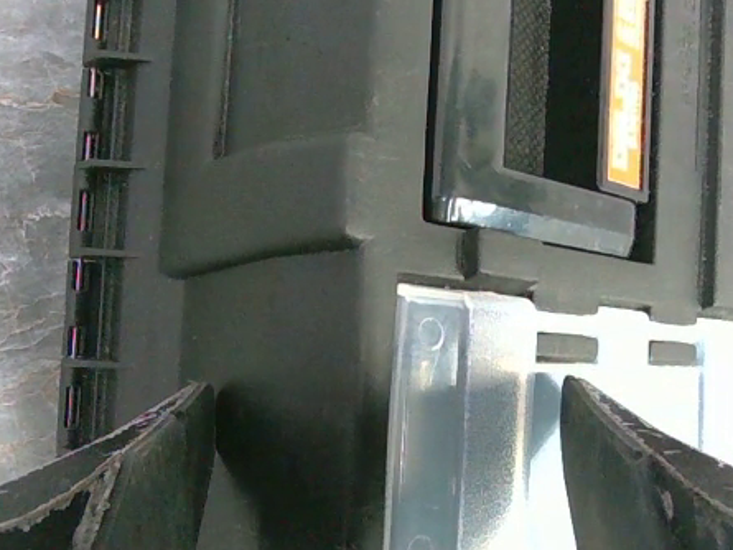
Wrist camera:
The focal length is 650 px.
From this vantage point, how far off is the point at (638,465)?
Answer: 9.9 centimetres.
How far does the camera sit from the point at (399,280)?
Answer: 12.8 centimetres.
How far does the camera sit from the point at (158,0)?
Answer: 18.3 centimetres.
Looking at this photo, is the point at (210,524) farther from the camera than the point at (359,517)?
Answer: Yes.
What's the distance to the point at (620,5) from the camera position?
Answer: 16.1 centimetres.
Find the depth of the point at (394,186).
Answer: 12.7 centimetres.
